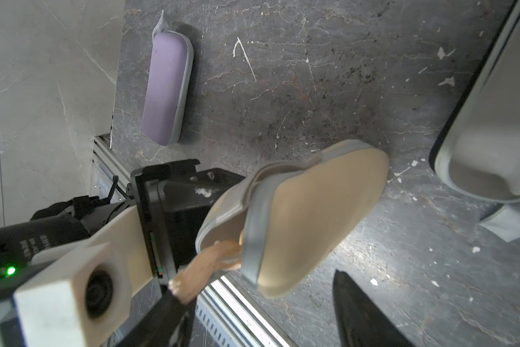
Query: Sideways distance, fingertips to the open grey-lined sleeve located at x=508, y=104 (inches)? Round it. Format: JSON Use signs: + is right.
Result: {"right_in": 8}
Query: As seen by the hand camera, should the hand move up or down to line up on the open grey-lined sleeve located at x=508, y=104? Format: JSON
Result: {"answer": "up"}
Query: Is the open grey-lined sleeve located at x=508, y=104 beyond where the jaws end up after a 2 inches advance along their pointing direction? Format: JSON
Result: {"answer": true}
